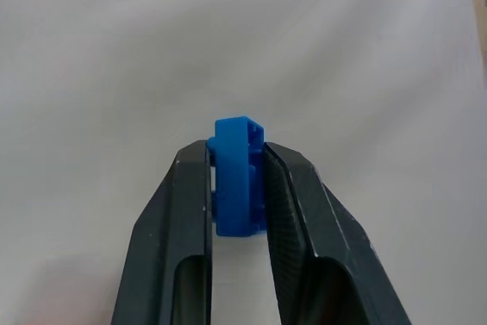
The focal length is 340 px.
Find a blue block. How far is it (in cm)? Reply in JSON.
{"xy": [238, 175], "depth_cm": 8.8}
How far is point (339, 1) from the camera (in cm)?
13.4
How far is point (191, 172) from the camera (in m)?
0.074
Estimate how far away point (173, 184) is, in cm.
7.2
